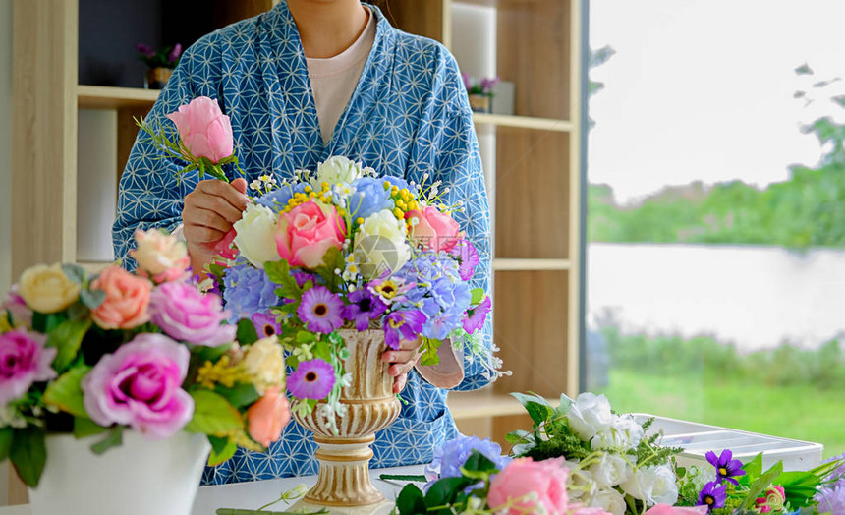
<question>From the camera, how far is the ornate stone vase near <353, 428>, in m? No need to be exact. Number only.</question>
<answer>1.5</answer>
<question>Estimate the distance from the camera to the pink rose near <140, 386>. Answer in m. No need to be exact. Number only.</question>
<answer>1.1</answer>
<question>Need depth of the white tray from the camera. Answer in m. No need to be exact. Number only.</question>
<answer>1.7</answer>
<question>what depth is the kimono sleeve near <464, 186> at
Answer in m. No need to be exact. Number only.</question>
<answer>2.0</answer>
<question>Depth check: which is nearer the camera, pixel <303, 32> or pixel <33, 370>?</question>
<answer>pixel <33, 370></answer>
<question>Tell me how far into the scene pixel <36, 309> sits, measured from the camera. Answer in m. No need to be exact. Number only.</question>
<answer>1.1</answer>
